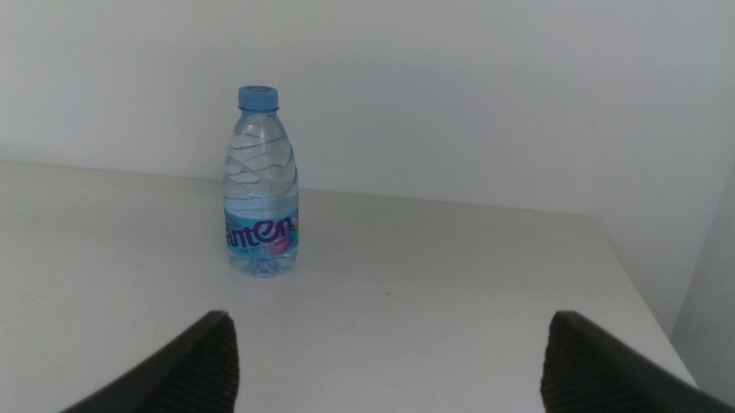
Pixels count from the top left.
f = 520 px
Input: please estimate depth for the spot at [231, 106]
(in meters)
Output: 0.646 m
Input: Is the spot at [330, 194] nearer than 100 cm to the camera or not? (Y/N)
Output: Y
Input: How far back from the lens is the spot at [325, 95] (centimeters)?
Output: 62.7 cm
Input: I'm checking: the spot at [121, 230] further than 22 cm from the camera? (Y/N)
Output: Y
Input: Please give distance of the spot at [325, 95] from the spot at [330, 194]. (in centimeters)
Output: 12.5 cm
